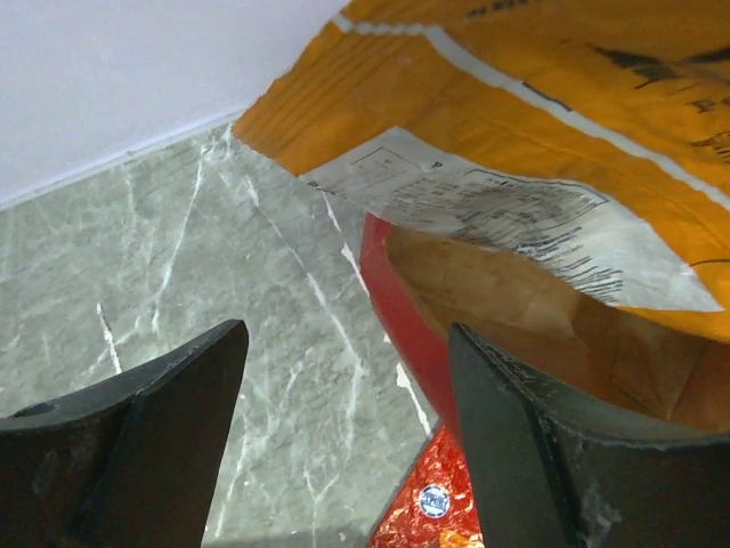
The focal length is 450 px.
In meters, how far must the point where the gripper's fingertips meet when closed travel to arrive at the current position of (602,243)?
0.085

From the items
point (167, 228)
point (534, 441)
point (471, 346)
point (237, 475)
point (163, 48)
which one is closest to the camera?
point (534, 441)

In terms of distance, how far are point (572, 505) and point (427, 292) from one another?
33.4cm

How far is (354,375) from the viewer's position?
15.19 inches

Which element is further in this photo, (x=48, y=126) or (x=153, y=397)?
(x=48, y=126)

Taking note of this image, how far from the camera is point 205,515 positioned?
11.6 centimetres

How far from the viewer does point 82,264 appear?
39.7 centimetres

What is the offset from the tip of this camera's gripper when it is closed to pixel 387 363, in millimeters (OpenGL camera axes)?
(19, -56, -239)

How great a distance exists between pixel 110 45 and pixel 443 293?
0.316m

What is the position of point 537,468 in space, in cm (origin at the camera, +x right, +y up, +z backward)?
(2.8, -3.1, -7.1)

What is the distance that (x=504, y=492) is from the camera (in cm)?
8.9

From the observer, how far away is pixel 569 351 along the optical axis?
39.8 centimetres

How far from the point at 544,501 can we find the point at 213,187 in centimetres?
40.1

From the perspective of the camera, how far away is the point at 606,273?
0.165 m

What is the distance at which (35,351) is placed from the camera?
38.2 centimetres

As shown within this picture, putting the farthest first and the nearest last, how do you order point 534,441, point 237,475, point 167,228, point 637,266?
point 167,228
point 237,475
point 637,266
point 534,441

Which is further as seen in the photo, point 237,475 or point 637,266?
point 237,475

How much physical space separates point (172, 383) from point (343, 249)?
12.42 inches

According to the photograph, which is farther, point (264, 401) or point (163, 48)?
point (264, 401)

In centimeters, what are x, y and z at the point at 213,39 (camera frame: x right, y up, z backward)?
(-11.7, 18.4, -34.4)

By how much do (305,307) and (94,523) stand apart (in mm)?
324

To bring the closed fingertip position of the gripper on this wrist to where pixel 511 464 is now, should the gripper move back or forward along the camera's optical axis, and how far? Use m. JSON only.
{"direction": "back", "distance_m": 0.065}

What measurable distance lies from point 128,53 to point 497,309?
1.162 ft

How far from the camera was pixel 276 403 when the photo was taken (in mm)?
380

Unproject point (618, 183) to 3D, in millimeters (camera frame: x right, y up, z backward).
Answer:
(70, 26, -121)

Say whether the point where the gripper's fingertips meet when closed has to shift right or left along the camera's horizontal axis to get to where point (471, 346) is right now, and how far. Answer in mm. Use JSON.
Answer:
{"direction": "right", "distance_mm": 27}

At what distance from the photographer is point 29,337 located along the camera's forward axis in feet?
1.260
